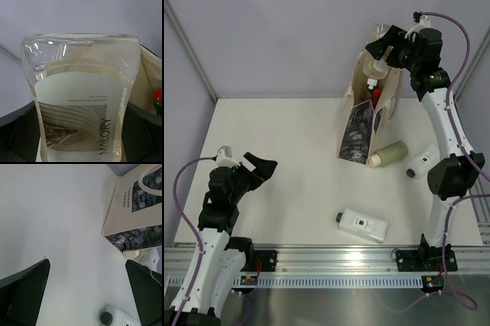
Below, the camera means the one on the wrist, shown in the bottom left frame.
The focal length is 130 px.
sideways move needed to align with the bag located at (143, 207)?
16.8 centimetres to the right.
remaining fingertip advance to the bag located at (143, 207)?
Approx. 27.6 centimetres.
